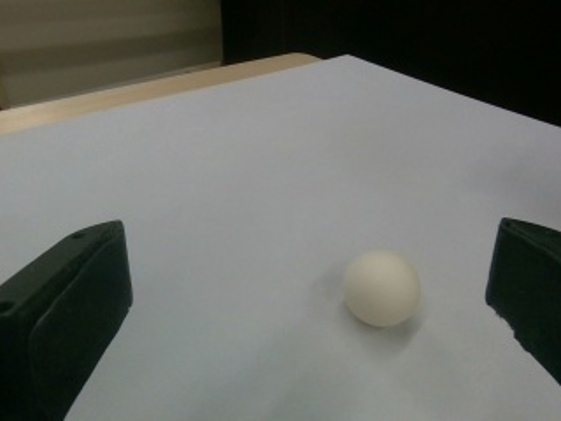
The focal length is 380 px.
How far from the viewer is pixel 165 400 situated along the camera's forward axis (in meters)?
0.162

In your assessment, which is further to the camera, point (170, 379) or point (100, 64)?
point (100, 64)

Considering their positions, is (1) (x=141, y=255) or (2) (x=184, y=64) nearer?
(1) (x=141, y=255)

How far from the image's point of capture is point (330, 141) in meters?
0.369

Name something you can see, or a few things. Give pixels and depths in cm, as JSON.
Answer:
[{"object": "ball", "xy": [381, 288], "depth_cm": 18.4}]

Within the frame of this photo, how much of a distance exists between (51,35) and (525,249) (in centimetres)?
156.7

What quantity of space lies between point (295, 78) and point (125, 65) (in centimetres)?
122.9

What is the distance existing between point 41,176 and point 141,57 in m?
1.416

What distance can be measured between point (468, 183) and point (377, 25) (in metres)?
0.834

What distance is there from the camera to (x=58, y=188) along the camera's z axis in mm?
266

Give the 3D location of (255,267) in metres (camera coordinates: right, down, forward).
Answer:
(-0.015, 0.034, 0.229)

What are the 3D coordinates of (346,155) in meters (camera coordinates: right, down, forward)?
(0.060, -0.050, 0.350)

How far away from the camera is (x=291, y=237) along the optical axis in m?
0.254

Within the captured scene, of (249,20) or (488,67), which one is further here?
(249,20)

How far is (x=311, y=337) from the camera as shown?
0.195 m

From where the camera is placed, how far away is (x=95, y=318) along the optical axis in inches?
2.68

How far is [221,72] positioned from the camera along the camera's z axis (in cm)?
53.4

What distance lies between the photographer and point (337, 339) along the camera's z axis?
19.6 cm
